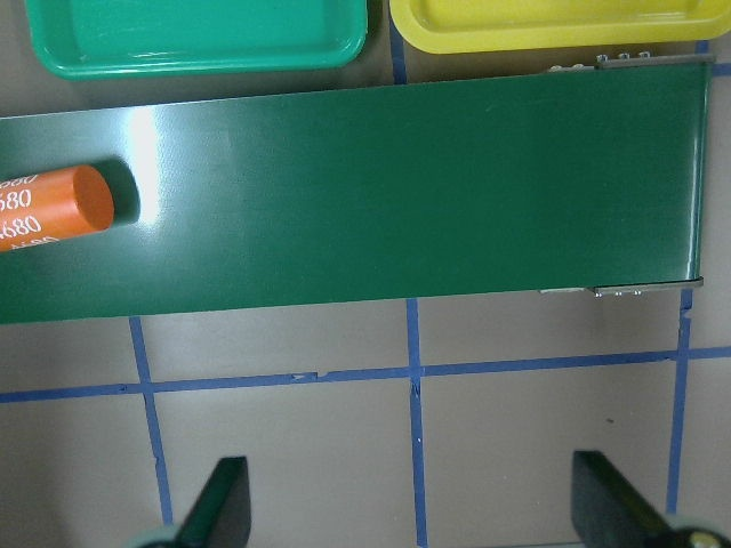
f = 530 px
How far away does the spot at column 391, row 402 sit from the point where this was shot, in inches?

About 19.0 inches.

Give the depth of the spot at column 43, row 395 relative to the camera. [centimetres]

About 48.8 centimetres.

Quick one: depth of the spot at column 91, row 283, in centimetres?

About 39.1 centimetres.

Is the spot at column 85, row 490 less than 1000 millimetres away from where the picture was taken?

Yes.

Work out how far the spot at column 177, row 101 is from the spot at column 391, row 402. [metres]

About 0.317 metres.

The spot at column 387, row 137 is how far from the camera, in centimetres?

About 36.4 centimetres.

